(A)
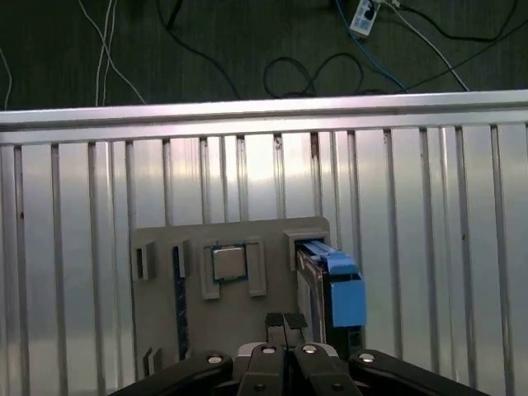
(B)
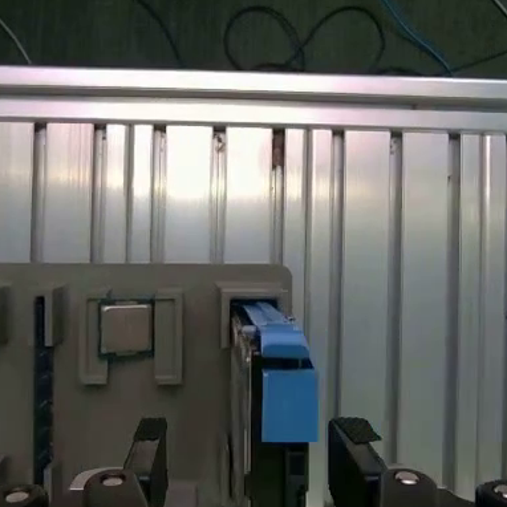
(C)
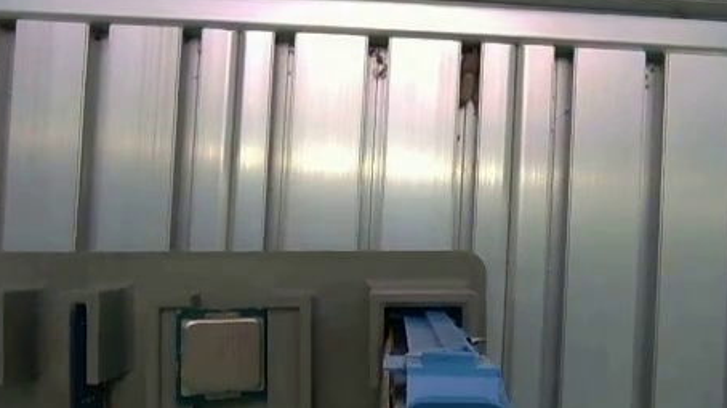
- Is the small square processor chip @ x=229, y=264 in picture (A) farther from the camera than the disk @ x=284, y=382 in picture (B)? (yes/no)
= yes
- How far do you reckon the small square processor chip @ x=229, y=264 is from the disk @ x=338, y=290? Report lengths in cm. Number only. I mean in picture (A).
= 16.2
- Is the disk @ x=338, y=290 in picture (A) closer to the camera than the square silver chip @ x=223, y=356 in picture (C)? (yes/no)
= yes
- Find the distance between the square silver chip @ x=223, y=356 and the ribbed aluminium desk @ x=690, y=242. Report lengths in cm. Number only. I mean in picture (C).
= 20.2
